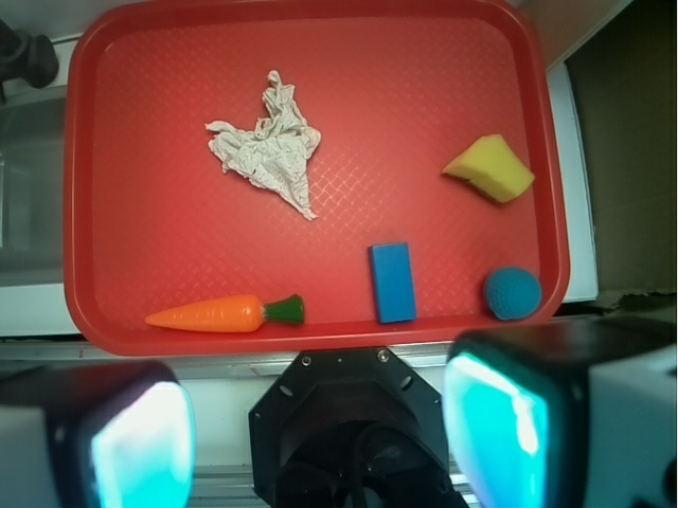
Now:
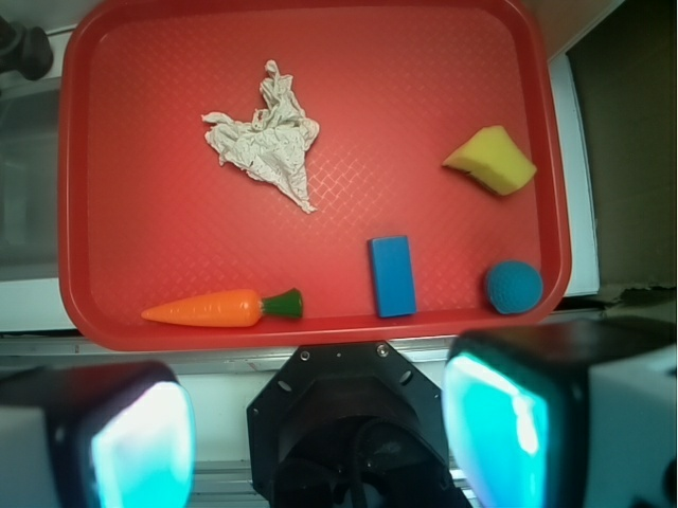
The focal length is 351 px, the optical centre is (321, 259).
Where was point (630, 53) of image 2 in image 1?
[628, 62]
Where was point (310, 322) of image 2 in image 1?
[312, 327]
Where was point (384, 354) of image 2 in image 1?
[384, 359]
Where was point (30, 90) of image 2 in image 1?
[35, 98]
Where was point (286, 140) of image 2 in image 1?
[288, 148]
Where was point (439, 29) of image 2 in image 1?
[438, 39]
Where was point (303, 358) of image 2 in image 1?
[304, 363]
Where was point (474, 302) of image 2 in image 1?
[473, 308]
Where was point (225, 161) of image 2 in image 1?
[228, 169]
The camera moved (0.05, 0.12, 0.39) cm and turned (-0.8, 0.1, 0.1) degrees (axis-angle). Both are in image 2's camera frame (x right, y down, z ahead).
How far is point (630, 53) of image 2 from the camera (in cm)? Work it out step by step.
In image 1: (628, 62)
Lens distortion: too large to triangulate
Estimated depth ≈ 23.9 cm
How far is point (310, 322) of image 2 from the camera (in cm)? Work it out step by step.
In image 1: (312, 327)
Lens distortion: small
Without the rotation = (312, 327) rotated by (0.8, -0.1, -0.1) degrees = (312, 322)
Shift in x = 312 - 310 = 2 px, too small to triangulate
Estimated depth ≈ 27.4 cm
